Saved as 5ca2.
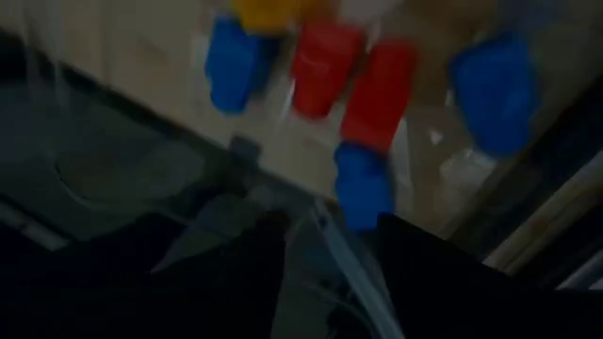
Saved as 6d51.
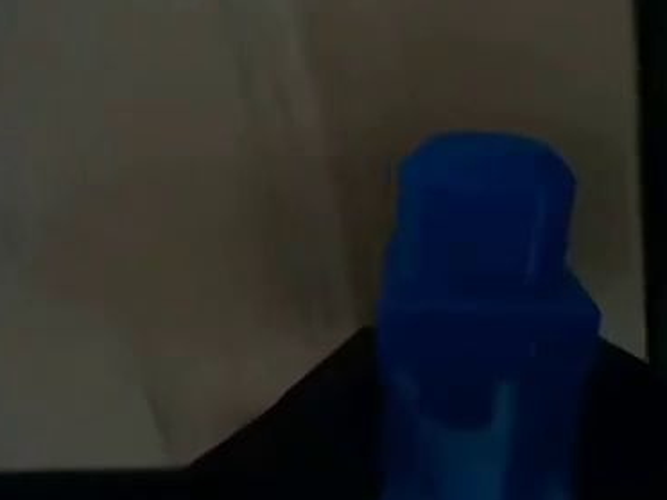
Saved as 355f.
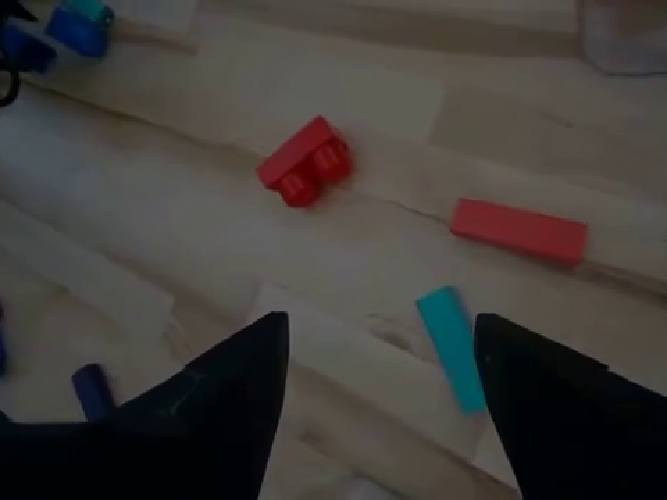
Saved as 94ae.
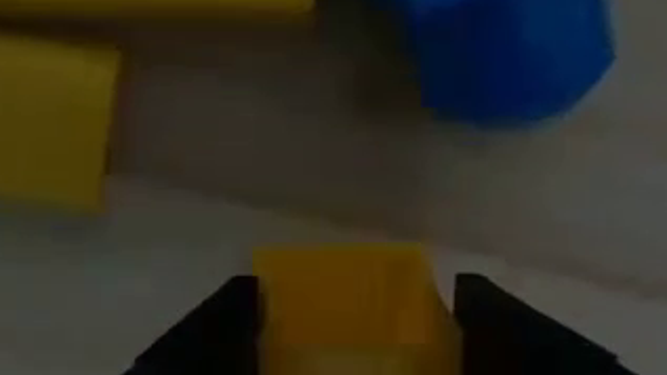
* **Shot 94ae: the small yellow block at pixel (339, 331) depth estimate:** 4in.
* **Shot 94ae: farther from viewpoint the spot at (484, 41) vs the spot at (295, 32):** The spot at (295, 32).
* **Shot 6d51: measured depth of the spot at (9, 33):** 4in.
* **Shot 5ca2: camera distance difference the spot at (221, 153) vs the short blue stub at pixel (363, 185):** 3in.
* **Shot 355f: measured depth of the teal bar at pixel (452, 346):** 11in.
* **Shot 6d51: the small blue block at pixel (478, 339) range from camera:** 3in.
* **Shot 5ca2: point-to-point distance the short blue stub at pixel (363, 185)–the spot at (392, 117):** 2in.
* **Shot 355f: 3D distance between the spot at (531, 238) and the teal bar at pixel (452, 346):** 3in.
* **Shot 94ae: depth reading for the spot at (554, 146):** 5in.
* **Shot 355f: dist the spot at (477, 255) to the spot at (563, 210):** 2in.
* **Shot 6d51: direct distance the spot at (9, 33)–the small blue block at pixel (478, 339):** 4in.
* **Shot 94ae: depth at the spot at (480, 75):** 4in.
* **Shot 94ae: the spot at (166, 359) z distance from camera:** 3in.
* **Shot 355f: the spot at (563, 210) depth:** 11in.
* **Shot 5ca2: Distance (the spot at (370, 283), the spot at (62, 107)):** 13in.
